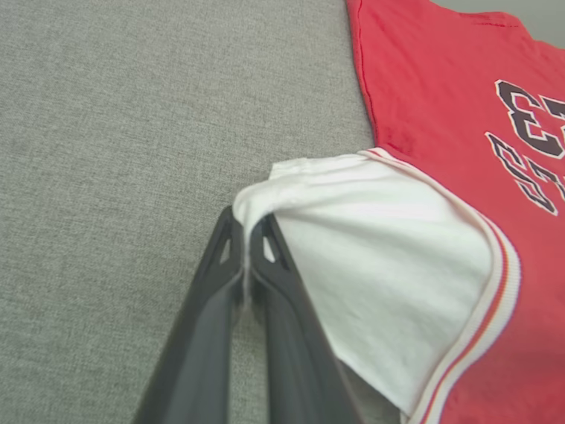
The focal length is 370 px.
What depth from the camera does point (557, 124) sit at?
31.3 centimetres

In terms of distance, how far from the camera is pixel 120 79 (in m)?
0.191

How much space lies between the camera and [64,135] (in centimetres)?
16.3

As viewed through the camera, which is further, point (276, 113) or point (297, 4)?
point (297, 4)

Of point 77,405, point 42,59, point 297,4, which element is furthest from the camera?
point 297,4

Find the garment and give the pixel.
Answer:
[500, 160]

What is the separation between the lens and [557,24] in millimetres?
681

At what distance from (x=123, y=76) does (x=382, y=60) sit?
0.189 metres

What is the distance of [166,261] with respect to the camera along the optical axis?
0.505 ft

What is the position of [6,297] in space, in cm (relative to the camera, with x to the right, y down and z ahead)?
(-10.6, 3.4, 12.7)

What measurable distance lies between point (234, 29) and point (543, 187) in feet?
0.758

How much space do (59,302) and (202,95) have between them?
0.132 m

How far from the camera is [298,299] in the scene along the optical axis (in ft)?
0.249

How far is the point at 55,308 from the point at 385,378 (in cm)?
12.8

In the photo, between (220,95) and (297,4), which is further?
(297,4)

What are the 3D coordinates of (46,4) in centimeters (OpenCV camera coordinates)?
(-15.0, -13.3, 20.5)

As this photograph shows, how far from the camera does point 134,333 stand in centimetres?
13.9

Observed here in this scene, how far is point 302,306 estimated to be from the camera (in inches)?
2.95
